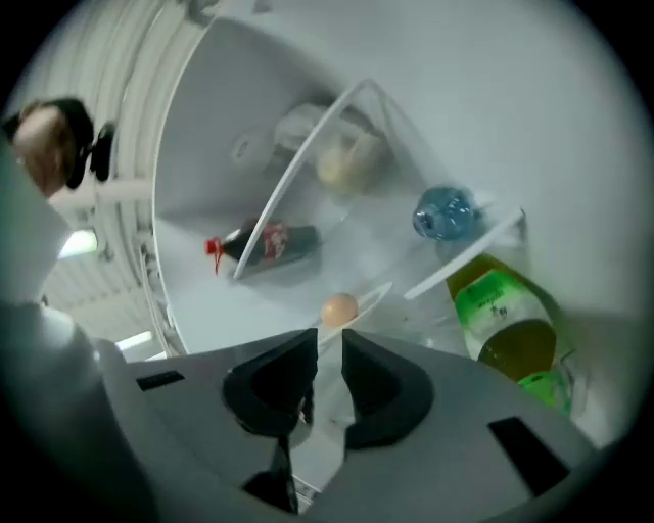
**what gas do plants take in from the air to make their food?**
carbon dioxide

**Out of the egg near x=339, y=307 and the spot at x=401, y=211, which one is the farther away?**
The spot at x=401, y=211.

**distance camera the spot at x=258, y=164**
0.332 m.

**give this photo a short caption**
a black-fingered gripper reaches toward bottles and other items in a white compartment.

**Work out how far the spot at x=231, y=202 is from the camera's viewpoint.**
0.379 m.

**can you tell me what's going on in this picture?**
a gripper with black fingers is reaching into what looks like a white fridge or cabinet holding a few bottles, a bag and a small round tan object.

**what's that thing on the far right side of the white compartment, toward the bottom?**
it's a bottle of yellowish-brown liquid with a green and white label.

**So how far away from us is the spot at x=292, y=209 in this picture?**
0.498 m.

